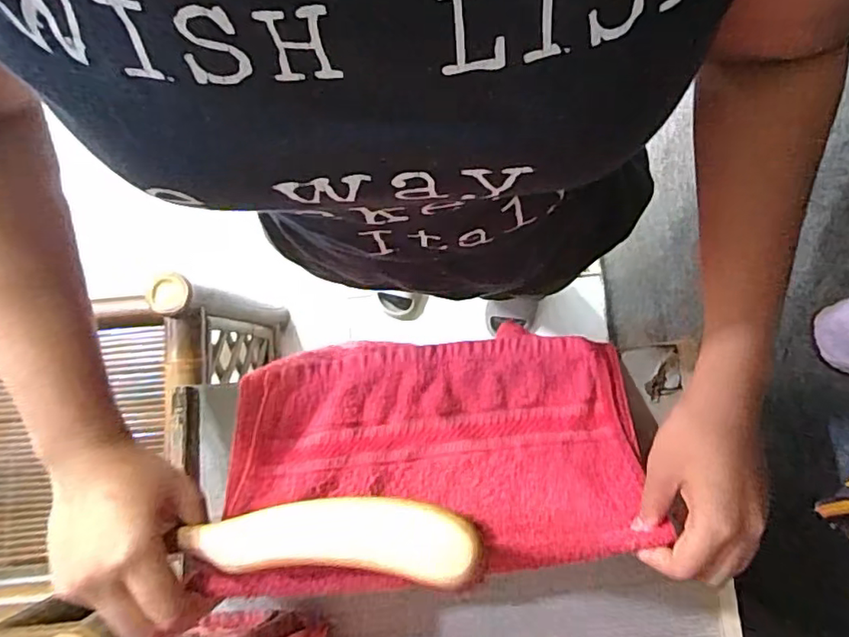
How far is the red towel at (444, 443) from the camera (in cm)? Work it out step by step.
Endpoints: (203, 592), (669, 525)
Real size ≈ 32.0 cm
Apparent size = √((669 - 203)² + (592 - 525)²) = 471 px
Focal length ≈ 580 px
Depth = focal length · real size / apparent size = 580 · 32.0 / 471 = 39.4 cm
